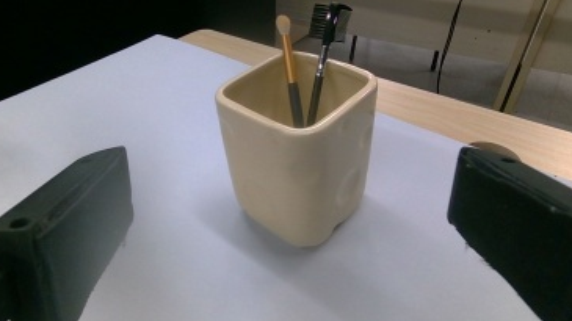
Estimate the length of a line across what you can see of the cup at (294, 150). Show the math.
Physical size ≈ 9.8 cm
Edge pixels: (223, 145), (369, 157)
Size in pixels = sqrt((369 - 223)^2 + (157 - 145)^2) = 146 px
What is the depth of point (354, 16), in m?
1.477
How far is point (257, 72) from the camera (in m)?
0.236
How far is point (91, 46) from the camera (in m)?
0.851
